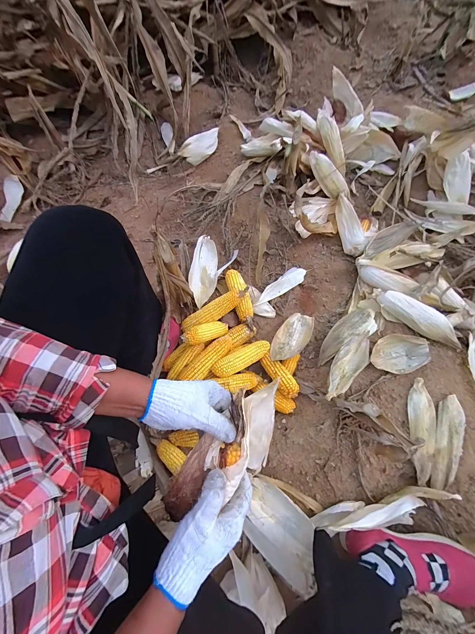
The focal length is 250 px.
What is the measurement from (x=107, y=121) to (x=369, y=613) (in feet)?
5.280

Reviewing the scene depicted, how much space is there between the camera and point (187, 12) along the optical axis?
98.2cm

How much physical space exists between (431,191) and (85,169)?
132.1 cm

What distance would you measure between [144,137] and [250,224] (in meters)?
0.645

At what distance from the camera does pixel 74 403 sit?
28.5cm

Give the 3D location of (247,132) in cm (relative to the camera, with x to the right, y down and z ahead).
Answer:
(3.9, -74.5, 100.8)

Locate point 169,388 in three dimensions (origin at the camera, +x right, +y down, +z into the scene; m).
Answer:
(-0.086, 0.090, 0.315)

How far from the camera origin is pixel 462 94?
47.39 inches

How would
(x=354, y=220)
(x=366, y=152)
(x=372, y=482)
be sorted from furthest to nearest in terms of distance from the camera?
(x=366, y=152)
(x=354, y=220)
(x=372, y=482)

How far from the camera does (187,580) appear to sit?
0.864ft

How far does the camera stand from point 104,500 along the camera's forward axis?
1.004ft

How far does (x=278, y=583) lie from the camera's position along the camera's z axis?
20.73 inches

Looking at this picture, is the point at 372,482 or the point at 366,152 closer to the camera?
the point at 372,482

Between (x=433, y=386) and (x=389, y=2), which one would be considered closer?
(x=433, y=386)

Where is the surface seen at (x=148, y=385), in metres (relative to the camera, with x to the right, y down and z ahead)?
(-0.113, 0.087, 0.315)

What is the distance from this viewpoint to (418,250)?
75.9 centimetres

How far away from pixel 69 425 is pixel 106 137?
3.729ft

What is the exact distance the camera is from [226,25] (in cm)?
105.0

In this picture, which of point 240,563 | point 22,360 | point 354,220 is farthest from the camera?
point 354,220

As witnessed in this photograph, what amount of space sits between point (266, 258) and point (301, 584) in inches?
30.43

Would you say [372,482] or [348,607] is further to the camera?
[372,482]

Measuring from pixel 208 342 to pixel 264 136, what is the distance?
0.810 m

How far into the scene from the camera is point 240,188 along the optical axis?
848mm
